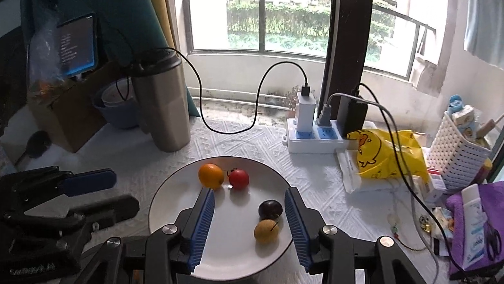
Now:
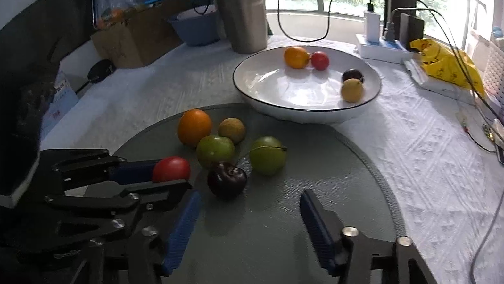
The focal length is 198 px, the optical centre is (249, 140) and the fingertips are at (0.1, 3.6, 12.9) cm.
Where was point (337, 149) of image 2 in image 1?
out of view
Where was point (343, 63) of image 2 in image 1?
[264, 181]
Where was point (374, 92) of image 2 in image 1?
[288, 241]
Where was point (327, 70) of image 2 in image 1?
[246, 190]
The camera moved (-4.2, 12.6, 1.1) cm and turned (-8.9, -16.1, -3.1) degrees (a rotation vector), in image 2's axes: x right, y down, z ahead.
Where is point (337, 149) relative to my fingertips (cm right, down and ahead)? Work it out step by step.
In image 1: out of view, so can't triangulate
Depth ~ 16.4 cm
Right of the camera ~ 7.9 cm
Down from the camera ~ 0.8 cm
Offset = (right, down, depth) - fingertips = (7.9, 0.8, 16.4) - (0.1, 3.6, 12.9) = (7.8, -2.8, 3.5) cm
Between the fingers? no
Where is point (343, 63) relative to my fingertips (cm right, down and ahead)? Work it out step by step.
In image 1: (264, 181)
Lens distortion: too large to triangulate
Depth ~ 24.2 cm
Right of the camera ~ 13.5 cm
Down from the camera ~ -10.8 cm
Offset = (right, down, depth) - fingertips = (13.5, -10.8, 24.2) - (0.1, 3.6, 12.9) = (13.4, -14.4, 11.3) cm
Between the fingers? no
